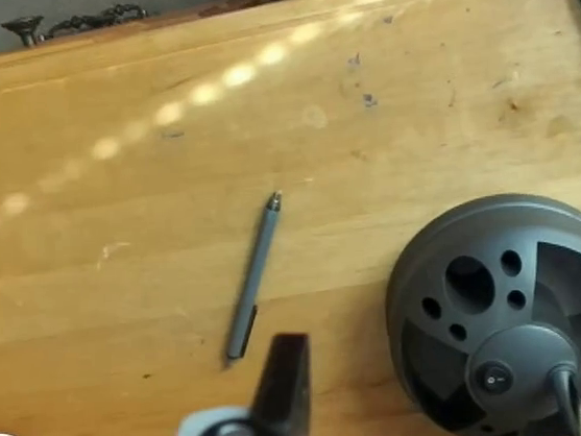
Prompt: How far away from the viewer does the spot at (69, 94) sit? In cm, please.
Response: Approximately 51.7 centimeters.

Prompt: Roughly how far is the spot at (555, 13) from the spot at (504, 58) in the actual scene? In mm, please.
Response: Approximately 40 millimeters.

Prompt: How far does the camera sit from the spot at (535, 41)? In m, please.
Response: Approximately 0.468 meters.

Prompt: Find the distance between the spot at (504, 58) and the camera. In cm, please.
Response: Approximately 47.4 centimeters.

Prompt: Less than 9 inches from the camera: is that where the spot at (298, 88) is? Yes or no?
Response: No.

